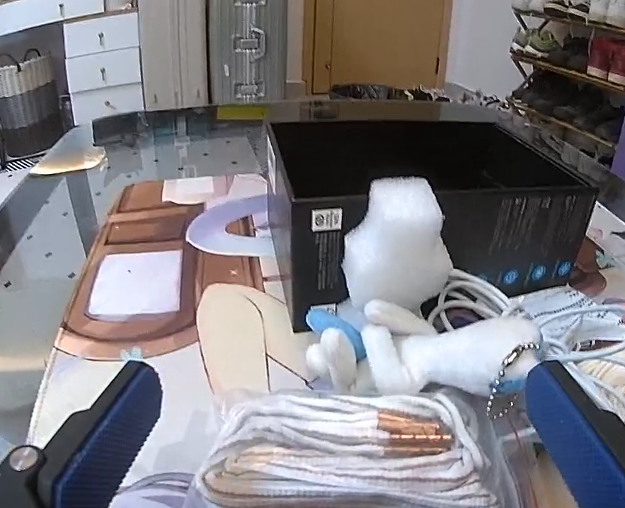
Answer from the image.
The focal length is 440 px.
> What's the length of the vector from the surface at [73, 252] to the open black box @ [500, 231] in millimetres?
275 millimeters.
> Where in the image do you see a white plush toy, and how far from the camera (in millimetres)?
[418, 347], 155 millimeters
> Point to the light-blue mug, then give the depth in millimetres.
Light-blue mug not visible.
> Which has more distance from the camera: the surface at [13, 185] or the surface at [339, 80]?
The surface at [339, 80].
